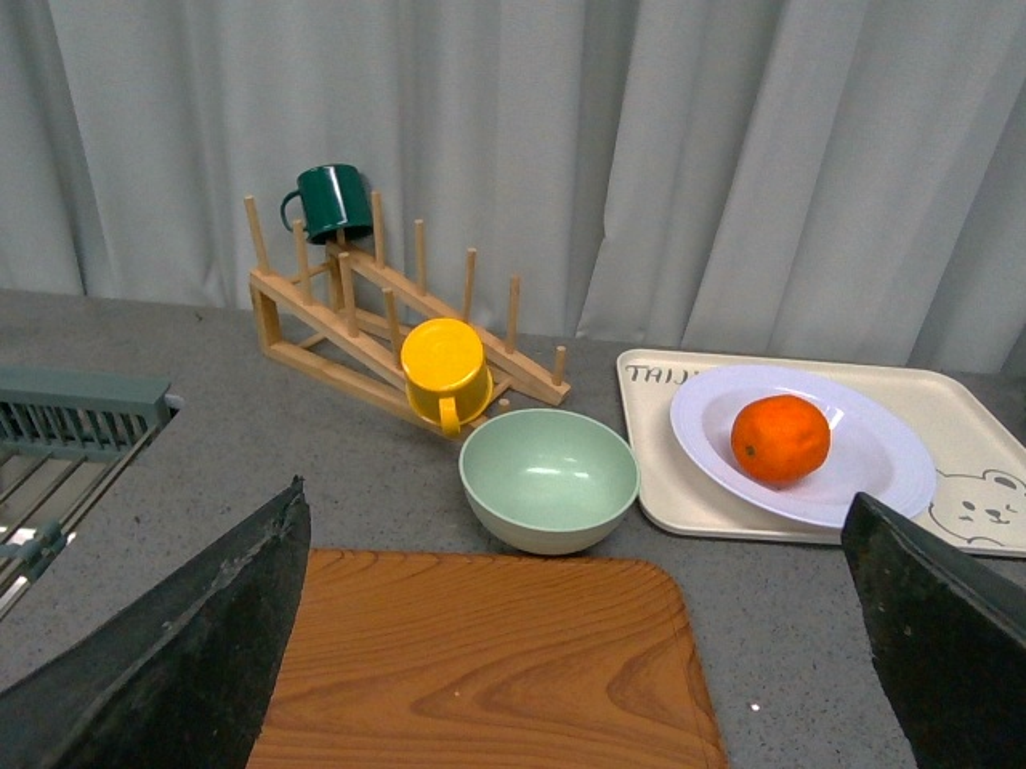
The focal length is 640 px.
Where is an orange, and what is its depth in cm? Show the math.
Pixel: (778, 433)
Edges: (780, 394), (780, 484)
Span in pixels = 484 - 394 = 90 px
Real span ~ 7.5 cm
Distance = focal length * real span / span in pixels = 640 * 7.5 / 90 = 53.3 cm
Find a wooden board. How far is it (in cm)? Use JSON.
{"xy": [425, 660], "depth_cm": 39.0}
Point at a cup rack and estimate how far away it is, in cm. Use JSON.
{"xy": [350, 324], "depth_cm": 61.2}
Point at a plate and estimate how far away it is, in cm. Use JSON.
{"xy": [877, 457], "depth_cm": 59.1}
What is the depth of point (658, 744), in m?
0.36
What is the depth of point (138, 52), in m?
0.64
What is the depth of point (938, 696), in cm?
8.0
